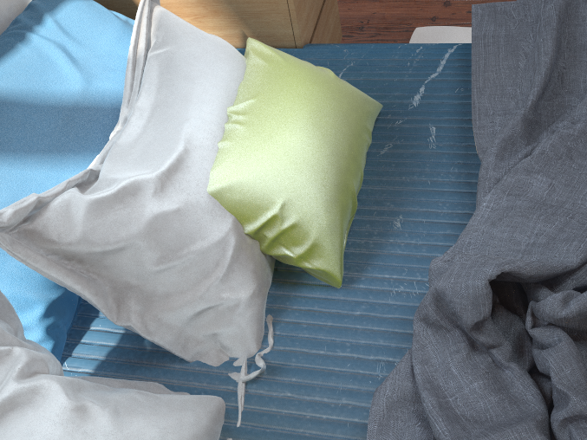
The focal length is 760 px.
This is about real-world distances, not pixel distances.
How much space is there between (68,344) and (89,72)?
0.56 m

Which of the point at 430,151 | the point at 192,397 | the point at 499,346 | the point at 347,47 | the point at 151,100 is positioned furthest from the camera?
the point at 347,47

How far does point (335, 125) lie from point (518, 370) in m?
0.56

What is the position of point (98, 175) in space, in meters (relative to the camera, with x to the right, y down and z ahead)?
(-0.34, -0.08, 1.32)

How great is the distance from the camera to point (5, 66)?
1478 millimetres

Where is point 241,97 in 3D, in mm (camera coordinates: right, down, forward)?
(-98, -230, 1410)

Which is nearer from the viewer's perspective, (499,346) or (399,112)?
(499,346)

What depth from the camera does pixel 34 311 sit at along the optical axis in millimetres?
1295

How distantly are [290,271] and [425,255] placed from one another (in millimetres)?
242

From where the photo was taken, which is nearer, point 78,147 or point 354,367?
point 354,367

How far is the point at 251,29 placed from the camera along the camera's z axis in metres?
1.84

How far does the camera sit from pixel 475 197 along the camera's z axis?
1430mm

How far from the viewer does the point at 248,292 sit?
1280mm

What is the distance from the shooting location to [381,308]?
4.26 feet

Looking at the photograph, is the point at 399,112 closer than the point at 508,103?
No

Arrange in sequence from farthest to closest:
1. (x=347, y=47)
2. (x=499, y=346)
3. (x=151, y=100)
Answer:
(x=347, y=47) > (x=151, y=100) > (x=499, y=346)

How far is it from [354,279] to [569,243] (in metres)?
0.38

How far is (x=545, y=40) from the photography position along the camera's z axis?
1.48 metres

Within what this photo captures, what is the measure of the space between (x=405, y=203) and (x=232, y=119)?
365mm

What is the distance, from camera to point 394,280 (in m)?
1.33

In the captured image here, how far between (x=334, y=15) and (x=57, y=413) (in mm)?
1498

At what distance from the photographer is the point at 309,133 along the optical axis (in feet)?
4.44

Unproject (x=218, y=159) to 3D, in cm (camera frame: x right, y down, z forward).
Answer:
(-13, -10, 130)
